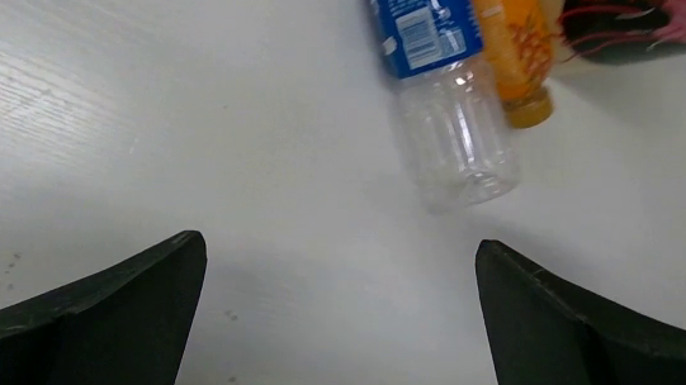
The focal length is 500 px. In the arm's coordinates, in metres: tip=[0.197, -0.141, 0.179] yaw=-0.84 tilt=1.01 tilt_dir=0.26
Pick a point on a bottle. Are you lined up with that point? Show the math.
Bottle: at (454, 132)
Going straight down, the gripper lands at: (176, 214)
Gap right in the picture ≈ 0.173 m
Gap up in the picture ≈ 0.055 m
Picture right, in the arm's axes = (cos(yaw), sin(yaw)) = (cos(-0.84), sin(-0.84)) = (0.667, -0.745)
Picture up, in the arm's axes = (-sin(yaw), cos(yaw)) = (0.745, 0.667)
Move = gap right × picture right + gap up × picture up = 0.173 × (0.667, -0.745) + 0.055 × (0.745, 0.667) = (0.156, -0.092) m
Goal = tip + move = (0.197, -0.141) + (0.156, -0.092) = (0.353, -0.233) m
Distance to move = √(0.156² + (-0.092)²) = 0.181 m
Lined up (within 0.02 m)? 0.181 ≥ 0.02, so no
